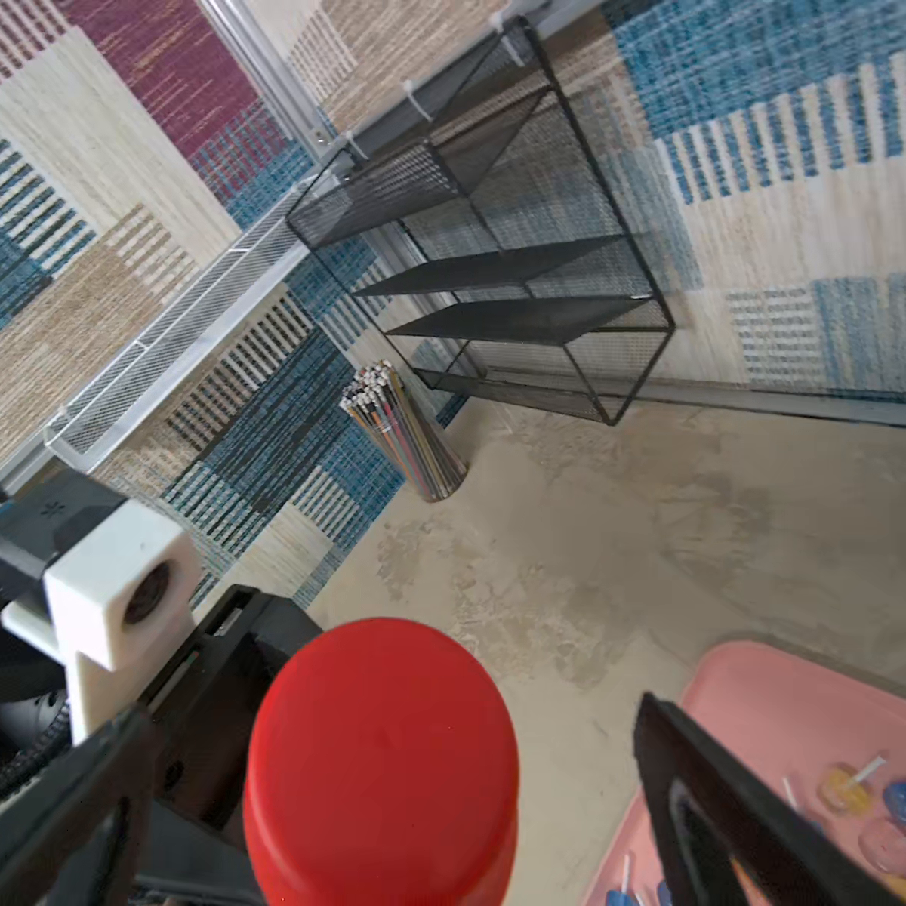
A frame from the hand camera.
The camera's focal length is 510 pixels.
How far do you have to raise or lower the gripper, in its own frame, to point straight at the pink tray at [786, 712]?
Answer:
The TCP, moving up or down in the end effector's frame to center on the pink tray at [786, 712], needs to go 208 mm down.
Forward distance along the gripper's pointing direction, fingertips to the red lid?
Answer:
Depth-wise, along the approach, the red lid lies in front of the fingers by 14 mm.
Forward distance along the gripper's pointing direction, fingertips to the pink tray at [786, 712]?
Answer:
Depth-wise, along the approach, the pink tray lies in front of the fingers by 168 mm.
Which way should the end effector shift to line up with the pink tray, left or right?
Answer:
With respect to the fingers, the pink tray is located on the right.
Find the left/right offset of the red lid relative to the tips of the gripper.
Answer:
In the left-right direction, the red lid is displaced from the claw by 4 mm left.
